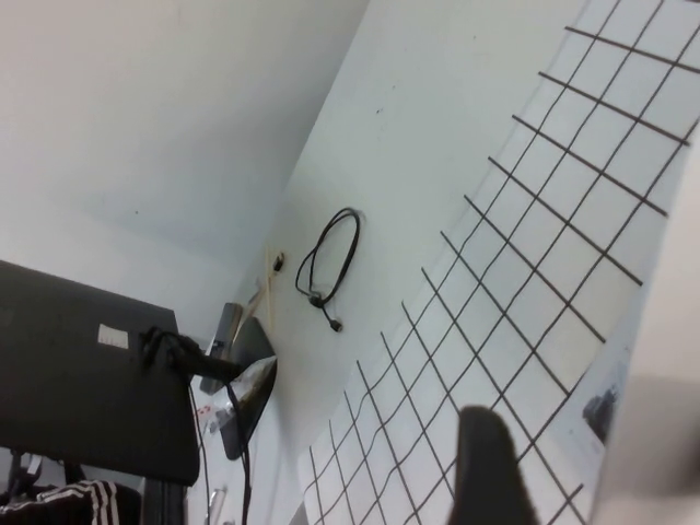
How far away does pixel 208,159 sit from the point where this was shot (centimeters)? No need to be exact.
The depth is 135 cm.
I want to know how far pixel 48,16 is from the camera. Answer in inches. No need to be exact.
That's 45 in.
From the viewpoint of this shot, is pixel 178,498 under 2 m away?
yes
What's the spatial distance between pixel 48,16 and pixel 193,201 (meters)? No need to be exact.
Straight line: 0.43 m.
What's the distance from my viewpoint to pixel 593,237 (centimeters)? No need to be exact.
Roughly 46 cm.
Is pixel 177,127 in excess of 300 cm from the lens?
no
